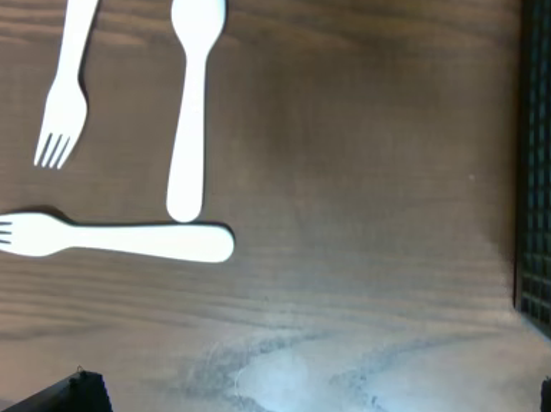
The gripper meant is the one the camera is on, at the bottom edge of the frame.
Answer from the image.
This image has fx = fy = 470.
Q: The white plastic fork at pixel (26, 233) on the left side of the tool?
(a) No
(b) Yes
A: b
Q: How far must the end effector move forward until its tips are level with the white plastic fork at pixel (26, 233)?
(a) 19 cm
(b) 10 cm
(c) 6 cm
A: a
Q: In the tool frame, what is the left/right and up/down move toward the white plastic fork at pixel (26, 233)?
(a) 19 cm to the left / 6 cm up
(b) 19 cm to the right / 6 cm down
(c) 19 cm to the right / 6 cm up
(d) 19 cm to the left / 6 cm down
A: d
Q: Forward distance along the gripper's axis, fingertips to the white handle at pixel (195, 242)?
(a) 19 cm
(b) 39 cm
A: a
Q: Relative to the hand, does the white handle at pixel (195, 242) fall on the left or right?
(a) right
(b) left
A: b
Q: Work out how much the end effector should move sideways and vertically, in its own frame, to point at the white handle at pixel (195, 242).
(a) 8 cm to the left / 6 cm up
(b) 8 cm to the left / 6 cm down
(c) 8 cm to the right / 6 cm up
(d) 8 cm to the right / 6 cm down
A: b
